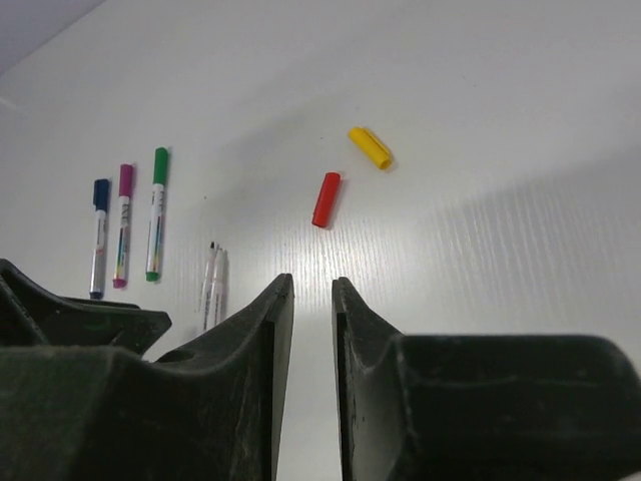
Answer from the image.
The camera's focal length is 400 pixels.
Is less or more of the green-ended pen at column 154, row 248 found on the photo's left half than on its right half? more
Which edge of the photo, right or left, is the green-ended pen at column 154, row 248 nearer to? left
